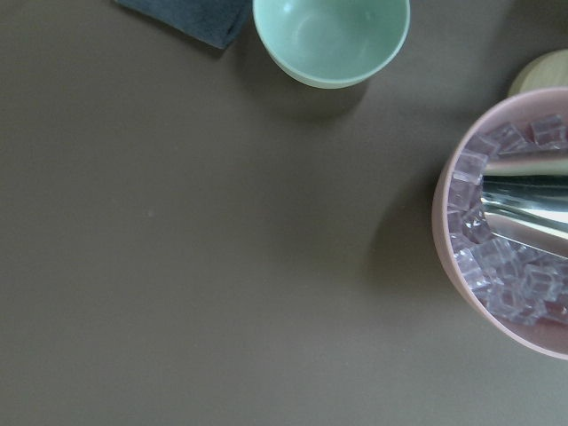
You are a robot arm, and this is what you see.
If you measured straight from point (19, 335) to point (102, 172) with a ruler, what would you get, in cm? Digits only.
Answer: 16.3
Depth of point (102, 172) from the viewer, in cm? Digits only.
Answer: 38.4
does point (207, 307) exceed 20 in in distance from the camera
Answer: no
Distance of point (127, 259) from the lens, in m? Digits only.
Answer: 0.374
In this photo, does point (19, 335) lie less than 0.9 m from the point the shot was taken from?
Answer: yes
